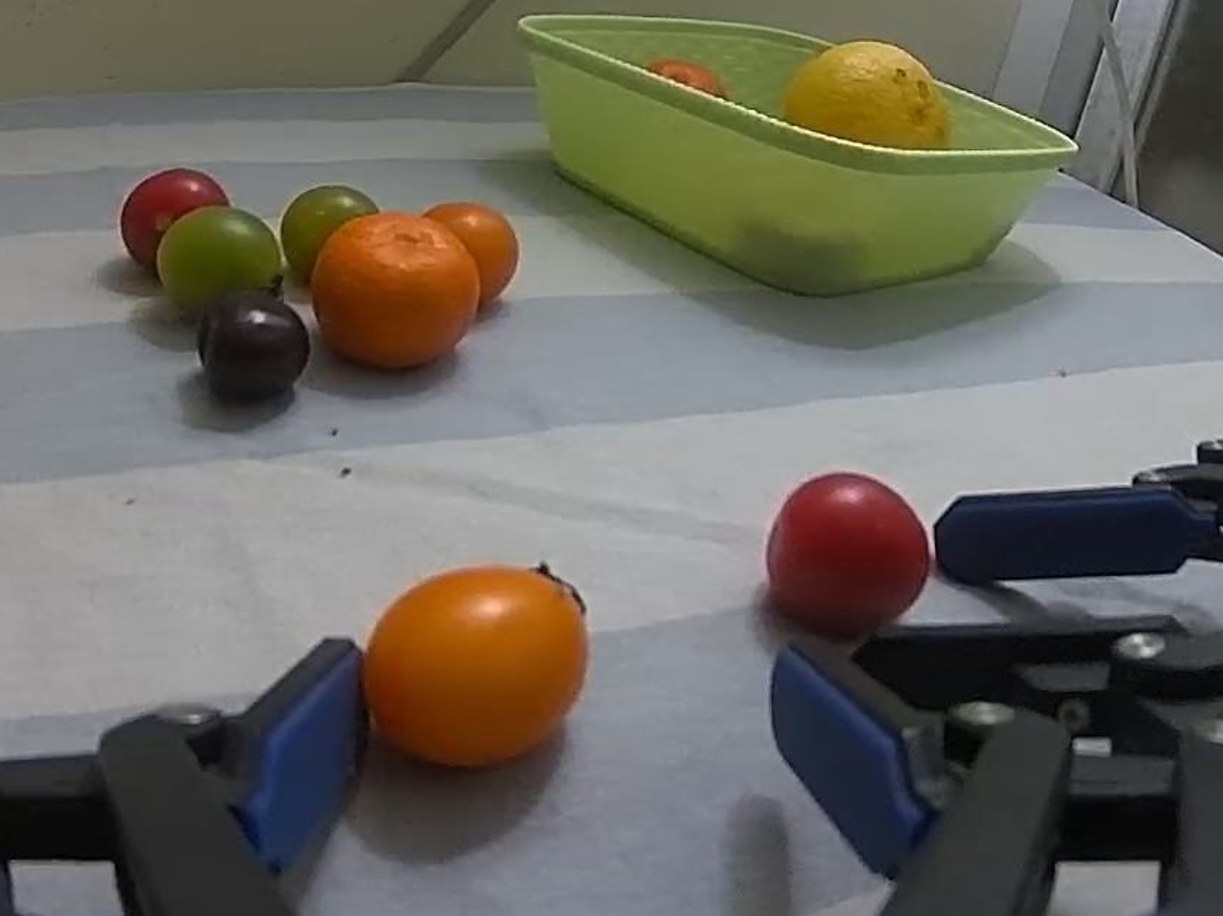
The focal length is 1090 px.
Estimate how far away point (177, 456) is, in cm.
21.2
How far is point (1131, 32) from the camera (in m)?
0.658
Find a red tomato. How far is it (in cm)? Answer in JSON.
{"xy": [847, 556], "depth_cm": 18.8}
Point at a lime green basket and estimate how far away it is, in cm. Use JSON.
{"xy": [766, 197], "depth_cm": 32.0}
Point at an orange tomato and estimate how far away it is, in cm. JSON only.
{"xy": [476, 660], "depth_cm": 14.8}
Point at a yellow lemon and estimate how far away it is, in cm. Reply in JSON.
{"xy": [854, 93], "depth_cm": 37.3}
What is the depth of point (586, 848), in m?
0.151
